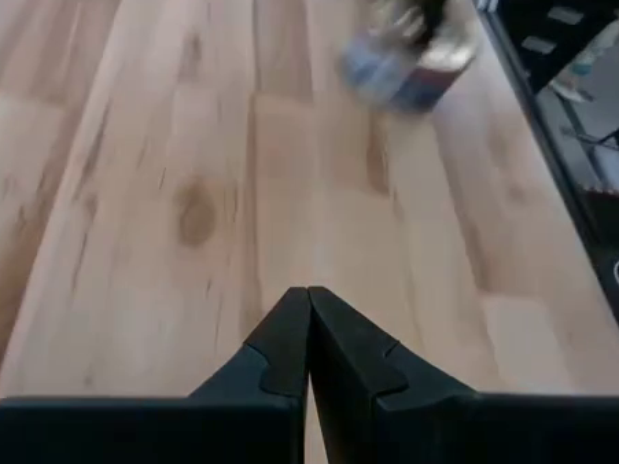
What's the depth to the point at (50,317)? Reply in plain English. The camera sees the point at (50,317) at a depth of 165 mm.
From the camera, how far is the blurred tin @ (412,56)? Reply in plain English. The distance between the lens and the blurred tin @ (412,56) is 300 mm.
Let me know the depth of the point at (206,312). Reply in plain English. The point at (206,312) lies at roughly 190 mm from the camera.
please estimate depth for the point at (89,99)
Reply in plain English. From the viewpoint of this photo, the point at (89,99) is 229 mm away.
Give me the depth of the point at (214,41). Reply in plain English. The camera depth at the point at (214,41) is 290 mm.
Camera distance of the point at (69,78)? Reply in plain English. The distance from the camera to the point at (69,78) is 231 mm.
